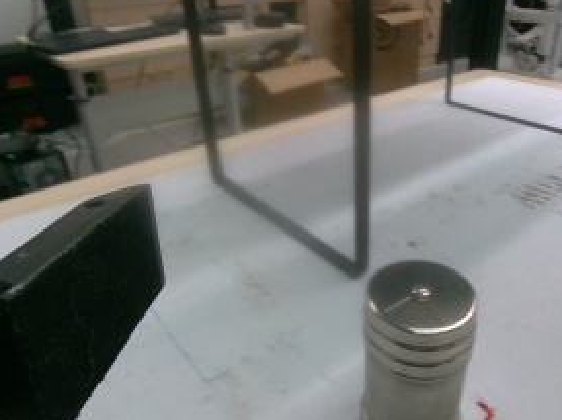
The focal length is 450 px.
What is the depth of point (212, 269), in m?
0.304
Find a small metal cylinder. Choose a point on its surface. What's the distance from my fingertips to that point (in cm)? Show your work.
Where the fingertips would meet: pixel (370, 214), depth ≈ 11.4 cm
Small metal cylinder: pixel (419, 343), depth ≈ 14.8 cm
Forward = object depth − fingertip depth = 14.8 − 11.4 = 3.4 cm
Right of the fingertips ≈ 1.9 cm
Down from the fingertips ≈ 4.5 cm
Total distance = √(forward² + right² + down²) = √(3.4² + 1.9² + 4.5²) = 6.0 cm
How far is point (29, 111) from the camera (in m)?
2.303
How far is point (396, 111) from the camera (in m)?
0.600
